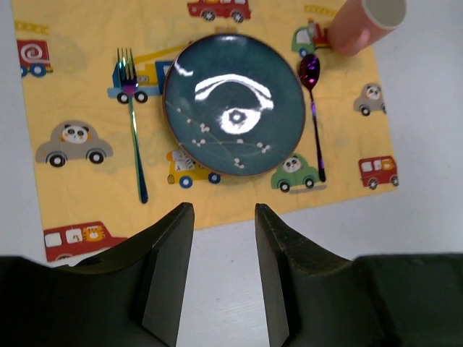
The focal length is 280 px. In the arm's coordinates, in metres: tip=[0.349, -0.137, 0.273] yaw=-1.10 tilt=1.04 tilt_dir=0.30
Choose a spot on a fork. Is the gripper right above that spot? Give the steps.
Fork: pixel (126, 64)
Spot straight below the gripper: (179, 212)
Offset right in the image: about -0.079 m
Offset up in the image: about 0.204 m
Image right, in the arm's axes = (cos(yaw), sin(yaw)) = (cos(-1.10), sin(-1.10)) = (0.454, -0.891)
Image up, in the arm's axes = (-sin(yaw), cos(yaw)) = (0.891, 0.454)
Move = offset right * image right + offset up * image up = -0.079 * (0.454, -0.891) + 0.204 * (0.891, 0.454) = (0.146, 0.163) m
Target = tip + move = (0.349, -0.137) + (0.146, 0.163) = (0.495, 0.026) m
Distance to move = sqrt(0.146^2 + 0.163^2) = 0.219 m
Lined up (within 0.02 m)? 0.219 >= 0.02, so no
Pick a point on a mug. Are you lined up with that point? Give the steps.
Mug: pixel (362, 22)
Spot straight below the gripper: (179, 212)
Offset right in the image: about 0.245 m
Offset up in the image: about 0.268 m
Image right, in the arm's axes = (cos(yaw), sin(yaw)) = (cos(-1.10), sin(-1.10)) = (0.454, -0.891)
Image up, in the arm's axes = (-sin(yaw), cos(yaw)) = (0.891, 0.454)
Move = offset right * image right + offset up * image up = 0.245 * (0.454, -0.891) + 0.268 * (0.891, 0.454) = (0.350, -0.097) m
Target = tip + move = (0.349, -0.137) + (0.350, -0.097) = (0.699, -0.234) m
Distance to move = sqrt(0.350^2 + (-0.097)^2) = 0.363 m
Lined up (within 0.02 m)? 0.363 >= 0.02, so no
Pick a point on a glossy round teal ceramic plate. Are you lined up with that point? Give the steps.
Glossy round teal ceramic plate: pixel (234, 99)
Spot straight below the gripper: (179, 212)
Offset right in the image: about 0.076 m
Offset up in the image: about 0.168 m
Image right, in the arm's axes = (cos(yaw), sin(yaw)) = (cos(-1.10), sin(-1.10)) = (0.454, -0.891)
Image up, in the arm's axes = (-sin(yaw), cos(yaw)) = (0.891, 0.454)
Move = offset right * image right + offset up * image up = 0.076 * (0.454, -0.891) + 0.168 * (0.891, 0.454) = (0.184, 0.009) m
Target = tip + move = (0.349, -0.137) + (0.184, 0.009) = (0.533, -0.128) m
Distance to move = sqrt(0.184^2 + 0.009^2) = 0.184 m
Lined up (within 0.02 m)? 0.184 >= 0.02, so no
